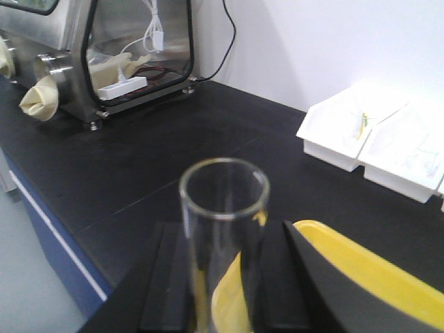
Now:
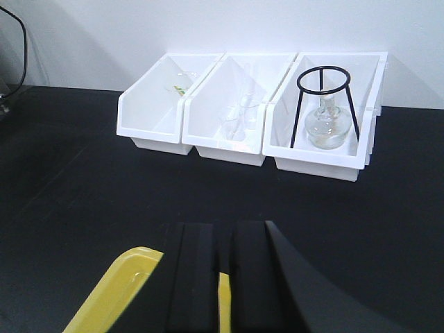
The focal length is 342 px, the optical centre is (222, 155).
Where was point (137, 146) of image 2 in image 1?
[304, 150]
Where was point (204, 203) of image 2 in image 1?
[367, 212]
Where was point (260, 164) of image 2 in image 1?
[424, 201]
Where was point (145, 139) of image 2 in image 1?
[320, 146]
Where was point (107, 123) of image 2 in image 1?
[276, 126]
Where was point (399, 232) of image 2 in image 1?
out of view
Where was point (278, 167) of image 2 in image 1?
[441, 209]
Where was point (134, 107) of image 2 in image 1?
[317, 119]
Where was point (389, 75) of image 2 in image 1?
out of view
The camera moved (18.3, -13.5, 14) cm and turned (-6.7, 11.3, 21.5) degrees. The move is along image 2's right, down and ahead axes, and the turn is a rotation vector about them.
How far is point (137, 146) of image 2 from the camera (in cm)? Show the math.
Match in image 1: (304, 150)
Lens distortion: small
Corrected for the turn = (304, 150) rotated by (6.7, -11.3, -21.5) degrees = (222, 94)
Shift in x = 222 − 137 = 85 px
Pixels from centre = 222 − 222 = 0 px
Depth = (focal length × move right − pixels from centre × move ahead) / shift = (342 × 18.3 − 0 × 14) / 85 = (6258.6 − 0) / 85 = 6258.6 / 85 = 73.6 cm
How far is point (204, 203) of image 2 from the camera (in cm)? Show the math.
Match in image 1: (367, 212)
Lens distortion: small
Corrected for the turn = (367, 212) rotated by (6.7, -11.3, -21.5) degrees = (296, 129)
Shift in x = 296 − 204 = 92 px
Pixels from centre = 296 − 222 = 74 px
Depth = (focal length × move right − pixels from centre × move ahead) / shift = (342 × 18.3 − 74 × 14) / 92 = (6258.6 − 1036) / 92 = 5222.6 / 92 = 56.8 cm
